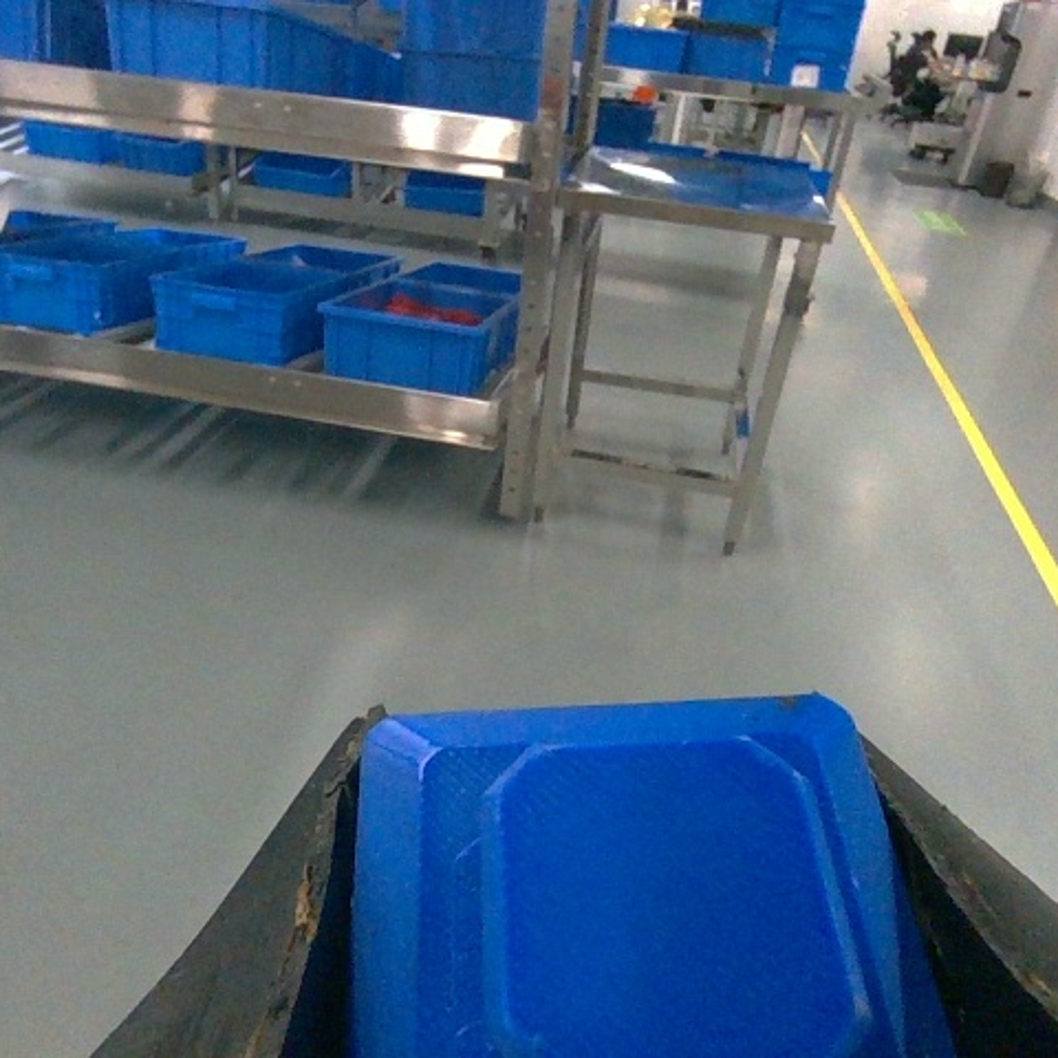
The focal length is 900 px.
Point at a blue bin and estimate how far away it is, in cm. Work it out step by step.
Position in the image: (371, 342)
Edge pixels: (325, 319), (499, 349)
Size in the image = sqrt((499 - 325)**2 + (349 - 319)**2) = 177 px
Physical size ~ 37.0 cm
Distance = focal length * physical size / size in the image = 900 * 37.0 / 177 = 188.1 cm
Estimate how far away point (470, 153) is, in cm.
161.8
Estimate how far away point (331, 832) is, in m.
0.072
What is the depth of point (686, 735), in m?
0.074
